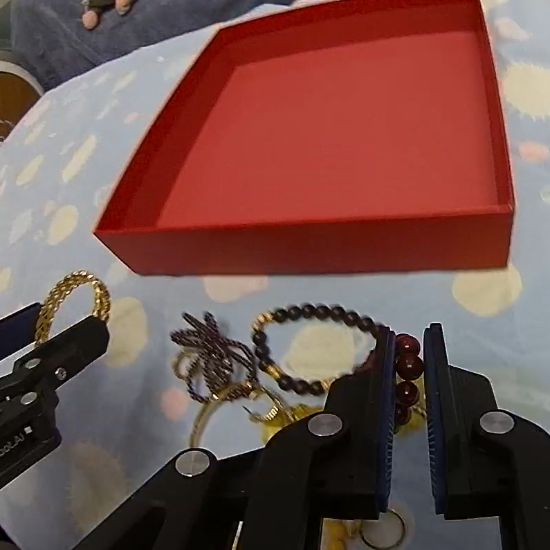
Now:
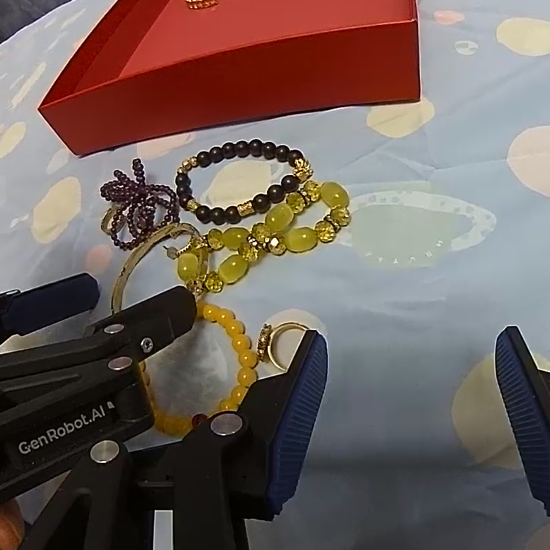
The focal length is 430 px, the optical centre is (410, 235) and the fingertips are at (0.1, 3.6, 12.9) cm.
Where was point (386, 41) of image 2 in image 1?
[482, 225]
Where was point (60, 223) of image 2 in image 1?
[127, 351]
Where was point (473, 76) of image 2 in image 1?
out of view
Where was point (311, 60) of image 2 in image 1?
[400, 236]
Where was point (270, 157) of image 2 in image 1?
[351, 325]
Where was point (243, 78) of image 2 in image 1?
[325, 244]
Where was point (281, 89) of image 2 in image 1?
[363, 253]
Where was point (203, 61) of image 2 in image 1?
[279, 225]
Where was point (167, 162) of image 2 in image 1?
[240, 310]
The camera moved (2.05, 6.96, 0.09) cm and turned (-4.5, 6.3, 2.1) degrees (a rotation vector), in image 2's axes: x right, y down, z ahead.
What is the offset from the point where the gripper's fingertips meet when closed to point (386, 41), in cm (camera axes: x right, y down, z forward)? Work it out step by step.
Same point in image 1: (482, 225)
Lens distortion: too large to triangulate
Estimated depth ~ 18.3 cm
Right of the camera ~ -1.1 cm
Down from the camera ~ -8.9 cm
From the fingertips = (right, down, depth) - fingertips = (-1.1, -8.9, 18.3) - (0.1, 3.6, 12.9) = (-1.2, -12.5, 5.4) cm
Between the fingers? no
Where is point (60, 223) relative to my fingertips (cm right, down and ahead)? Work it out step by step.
Same point in image 1: (127, 351)
Lens distortion: too large to triangulate
Estimated depth ~ 20.3 cm
Right of the camera ~ -22.0 cm
Down from the camera ~ -0.8 cm
From the fingertips = (right, down, depth) - fingertips = (-22.0, -0.8, 20.3) - (0.1, 3.6, 12.9) = (-22.1, -4.4, 7.4) cm
Between the fingers? no
